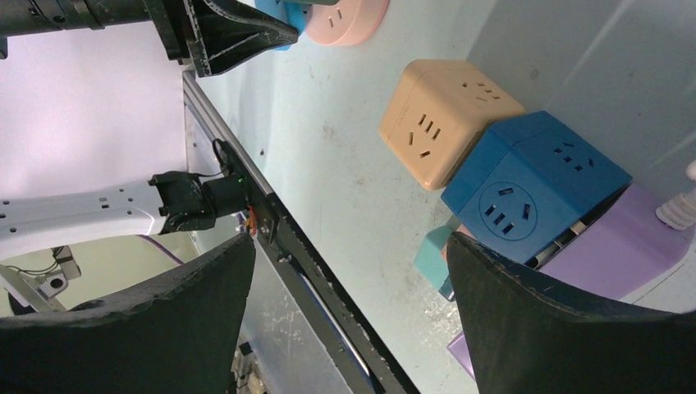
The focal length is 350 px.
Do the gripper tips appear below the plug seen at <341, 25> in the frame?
yes
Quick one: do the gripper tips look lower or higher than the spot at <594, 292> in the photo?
higher
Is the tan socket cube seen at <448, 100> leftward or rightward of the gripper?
right
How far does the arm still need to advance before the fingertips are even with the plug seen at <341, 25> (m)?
0.203 metres
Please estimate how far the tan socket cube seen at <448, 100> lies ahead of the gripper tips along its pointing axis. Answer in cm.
7.7 centimetres
